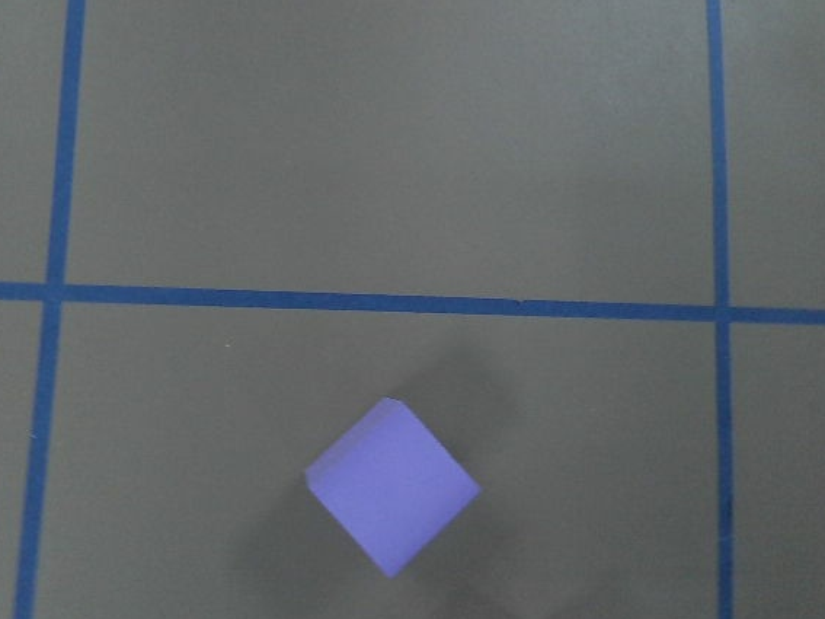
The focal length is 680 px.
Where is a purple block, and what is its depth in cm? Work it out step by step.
Location: (386, 481)
Endpoints: (345, 526), (438, 442)
Size in the image = sqrt((438 - 345)^2 + (526 - 442)^2) = 125 px
Physical size ≈ 6.0 cm
Depth = focal length * physical size / size in the image = 680 * 6.0 / 125 = 32.6 cm
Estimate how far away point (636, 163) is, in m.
0.428
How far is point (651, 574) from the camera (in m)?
0.404
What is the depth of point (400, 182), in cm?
40.6
